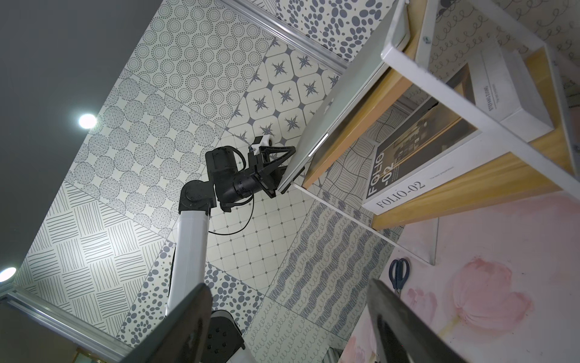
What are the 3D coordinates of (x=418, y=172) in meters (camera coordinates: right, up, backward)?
(0.200, 0.007, -0.309)

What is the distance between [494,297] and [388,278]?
0.244 m

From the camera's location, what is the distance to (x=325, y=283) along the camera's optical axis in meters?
0.632

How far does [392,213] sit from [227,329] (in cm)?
35.7

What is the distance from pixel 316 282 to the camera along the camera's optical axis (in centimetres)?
63.1

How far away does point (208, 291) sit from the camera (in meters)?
0.095

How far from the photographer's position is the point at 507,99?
0.220m

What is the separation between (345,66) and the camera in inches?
23.83

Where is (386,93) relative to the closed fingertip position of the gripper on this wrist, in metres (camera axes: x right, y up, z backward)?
(0.091, 0.123, -0.092)

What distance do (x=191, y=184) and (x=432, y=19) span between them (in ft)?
1.443

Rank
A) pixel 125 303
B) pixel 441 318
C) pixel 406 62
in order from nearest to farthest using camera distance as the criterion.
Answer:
pixel 406 62 < pixel 441 318 < pixel 125 303

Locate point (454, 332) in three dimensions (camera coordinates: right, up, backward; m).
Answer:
(0.288, -0.250, -0.349)

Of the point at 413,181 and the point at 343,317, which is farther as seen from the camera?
the point at 343,317

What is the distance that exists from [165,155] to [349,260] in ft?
2.079

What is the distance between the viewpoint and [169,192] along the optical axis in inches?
23.75

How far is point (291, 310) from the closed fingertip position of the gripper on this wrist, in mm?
629

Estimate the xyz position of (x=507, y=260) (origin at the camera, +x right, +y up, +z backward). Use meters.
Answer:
(0.355, -0.125, -0.326)

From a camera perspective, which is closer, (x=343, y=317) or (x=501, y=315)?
(x=501, y=315)

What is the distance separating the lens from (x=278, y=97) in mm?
623

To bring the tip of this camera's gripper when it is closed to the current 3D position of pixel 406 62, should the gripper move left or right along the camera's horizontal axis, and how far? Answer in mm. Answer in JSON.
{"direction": "right", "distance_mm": 92}

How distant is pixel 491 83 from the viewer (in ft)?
0.825

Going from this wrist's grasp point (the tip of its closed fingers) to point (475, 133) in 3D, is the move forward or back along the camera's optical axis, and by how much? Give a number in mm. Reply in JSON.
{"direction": "forward", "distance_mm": 145}

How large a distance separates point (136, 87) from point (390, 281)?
2.870 feet

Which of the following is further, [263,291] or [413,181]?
[263,291]

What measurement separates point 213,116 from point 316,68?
347 millimetres

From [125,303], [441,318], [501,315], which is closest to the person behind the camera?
[501,315]

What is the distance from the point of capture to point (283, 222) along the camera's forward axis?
2.041ft
